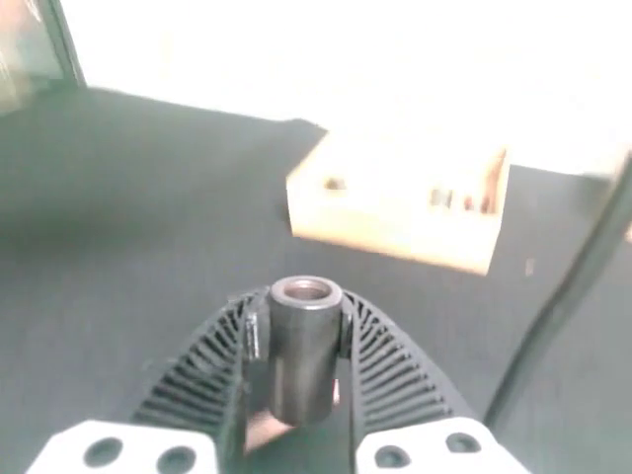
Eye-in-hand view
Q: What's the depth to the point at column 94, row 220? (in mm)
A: About 411 millimeters.
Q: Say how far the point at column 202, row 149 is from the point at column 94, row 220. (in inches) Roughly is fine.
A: About 6 inches.
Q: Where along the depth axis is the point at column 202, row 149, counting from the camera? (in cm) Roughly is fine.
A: About 52 centimeters.
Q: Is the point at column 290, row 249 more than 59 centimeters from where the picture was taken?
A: Nope.
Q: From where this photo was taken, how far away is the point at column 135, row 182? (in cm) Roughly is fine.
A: About 46 centimeters.
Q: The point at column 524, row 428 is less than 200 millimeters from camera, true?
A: Nope.
